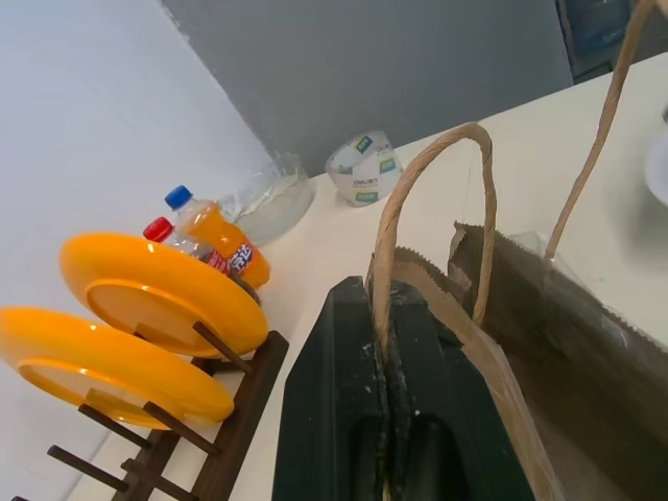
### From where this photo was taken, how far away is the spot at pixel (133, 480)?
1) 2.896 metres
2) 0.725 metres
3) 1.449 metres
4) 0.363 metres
4

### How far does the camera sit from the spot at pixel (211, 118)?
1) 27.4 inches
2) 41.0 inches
1

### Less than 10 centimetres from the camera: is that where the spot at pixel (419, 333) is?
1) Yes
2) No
1

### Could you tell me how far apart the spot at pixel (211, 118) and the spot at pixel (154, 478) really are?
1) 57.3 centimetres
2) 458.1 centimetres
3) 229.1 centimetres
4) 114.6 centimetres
1

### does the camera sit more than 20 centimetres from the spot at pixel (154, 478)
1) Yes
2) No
1

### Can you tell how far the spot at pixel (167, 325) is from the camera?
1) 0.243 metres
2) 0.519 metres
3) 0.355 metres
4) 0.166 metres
3

